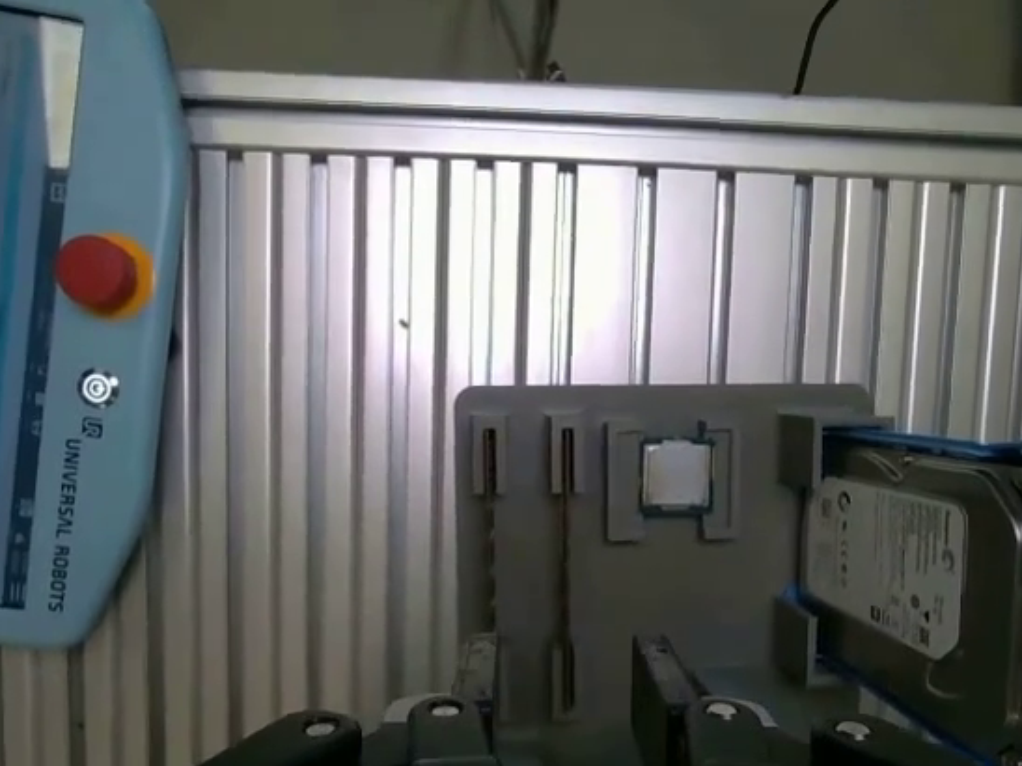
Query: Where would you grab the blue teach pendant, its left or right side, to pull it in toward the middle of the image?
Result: right
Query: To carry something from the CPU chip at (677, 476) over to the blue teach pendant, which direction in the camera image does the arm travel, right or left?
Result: left
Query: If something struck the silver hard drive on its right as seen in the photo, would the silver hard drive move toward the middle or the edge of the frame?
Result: the middle
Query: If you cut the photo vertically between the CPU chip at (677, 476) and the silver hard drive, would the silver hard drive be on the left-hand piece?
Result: no
